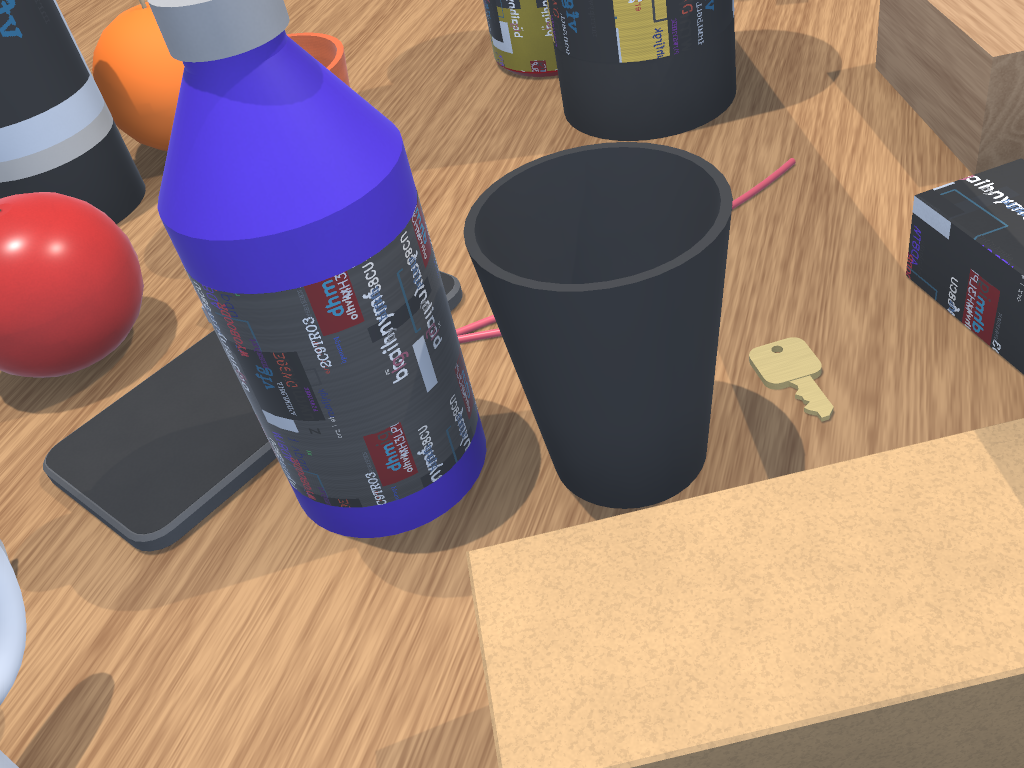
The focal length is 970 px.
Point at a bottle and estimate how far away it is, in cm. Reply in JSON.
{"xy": [316, 271], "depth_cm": 24.5}
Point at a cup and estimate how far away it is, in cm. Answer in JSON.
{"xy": [616, 338], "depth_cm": 24.5}
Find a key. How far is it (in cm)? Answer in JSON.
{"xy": [792, 372], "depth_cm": 32.9}
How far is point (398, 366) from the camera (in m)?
0.27
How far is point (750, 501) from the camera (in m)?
0.22
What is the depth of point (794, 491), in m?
0.22
